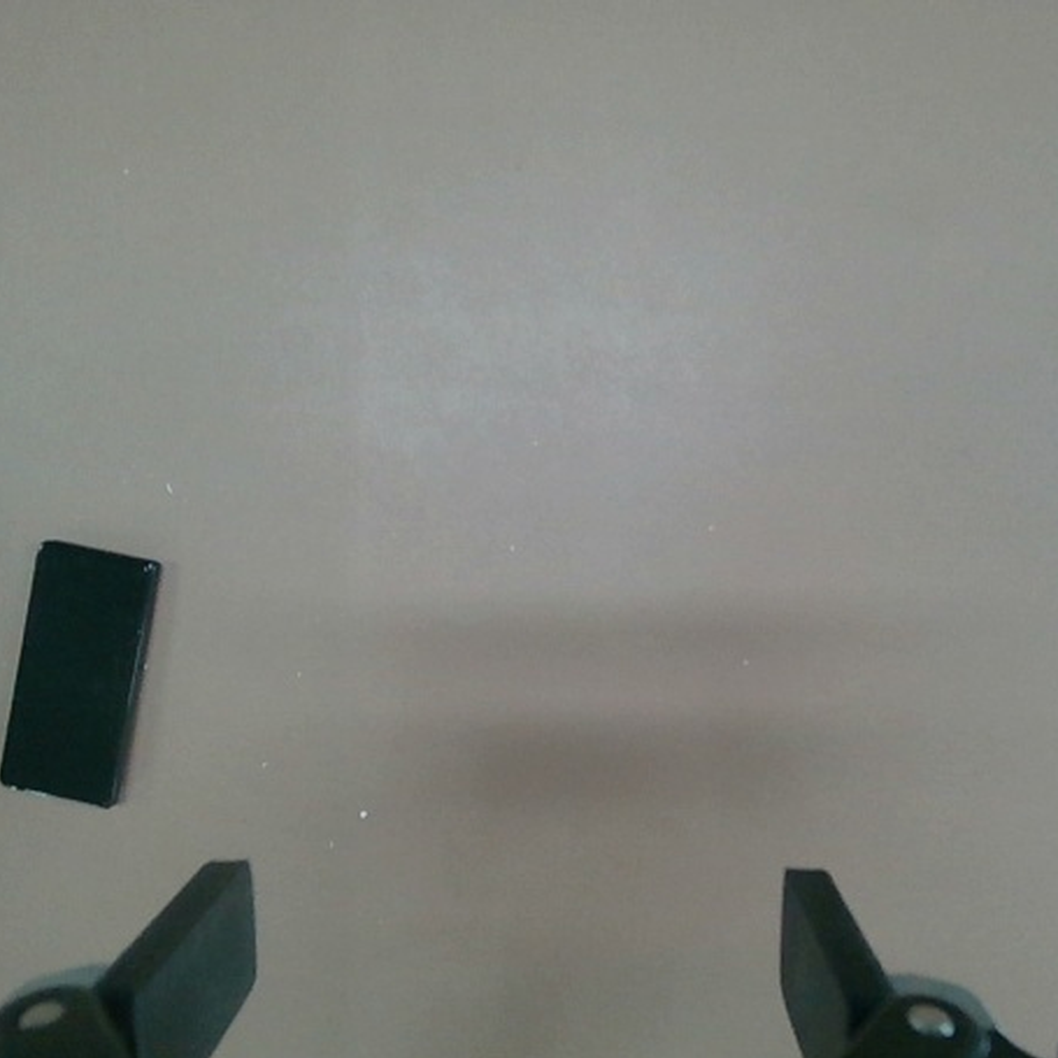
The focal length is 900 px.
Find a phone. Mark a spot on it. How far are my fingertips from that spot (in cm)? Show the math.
Where the fingertips would meet: at (528, 889), depth ≈ 16.4 cm
Phone: at (80, 675), depth ≈ 54.5 cm
Forward = object depth - fingertip depth = 54.5 - 16.4 = 38.1 cm
Right of the fingertips ≈ -29.9 cm
Down from the fingertips ≈ 1.0 cm
Distance = √(forward² + right² + down²) = √(38.1² + (-29.9)² + 1.0²) = 48.4 cm
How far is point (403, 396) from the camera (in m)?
0.539
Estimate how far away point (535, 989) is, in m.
0.581
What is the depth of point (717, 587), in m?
0.553
